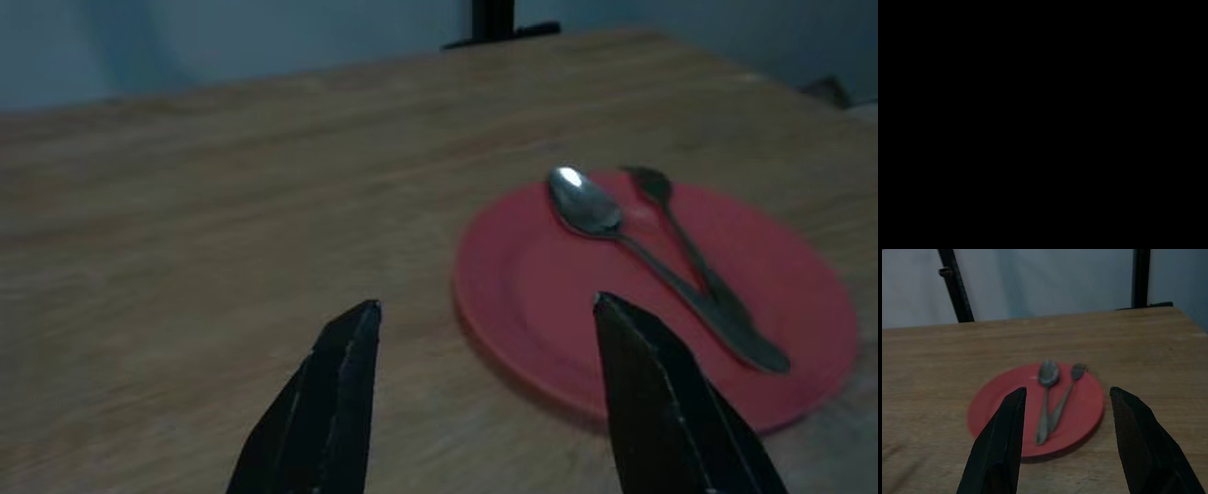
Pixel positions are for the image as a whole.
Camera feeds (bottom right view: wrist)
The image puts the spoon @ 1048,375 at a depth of 380 millimeters.
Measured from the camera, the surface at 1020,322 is 706 millimeters away.
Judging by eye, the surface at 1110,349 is 459 millimeters from the camera.
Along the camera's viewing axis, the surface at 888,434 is 343 millimeters out.
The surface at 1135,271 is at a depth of 885 millimeters.
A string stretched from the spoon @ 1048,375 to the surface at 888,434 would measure 264 millimeters.
